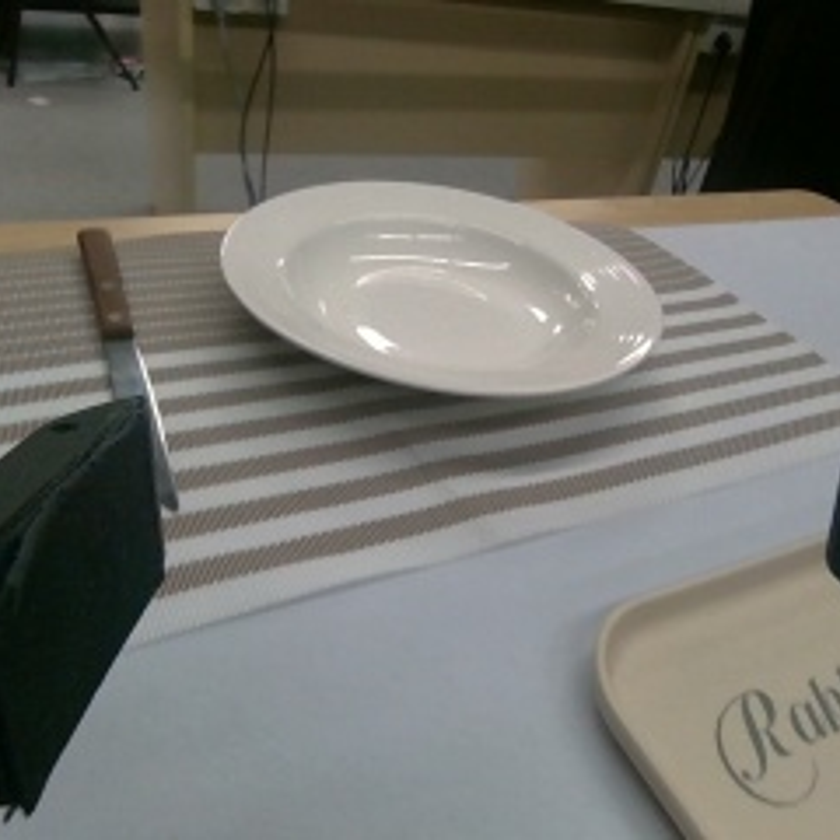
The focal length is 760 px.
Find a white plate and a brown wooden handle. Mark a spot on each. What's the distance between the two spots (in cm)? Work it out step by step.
White plate: at (446, 288), depth ≈ 40.8 cm
Brown wooden handle: at (99, 257), depth ≈ 37.4 cm
Gap in the image plane ≈ 17.3 cm
Depth gap = 40.8 - 37.4 = 3.4 cm
Straight-line distance = √(gap in the image plane² + depth gap²) = √(17.3² + 3.4²) = 17.6 cm
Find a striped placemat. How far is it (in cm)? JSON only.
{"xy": [358, 481], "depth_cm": 28.7}
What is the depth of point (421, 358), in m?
0.348
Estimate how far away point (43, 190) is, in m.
1.967
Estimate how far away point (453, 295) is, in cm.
40.2
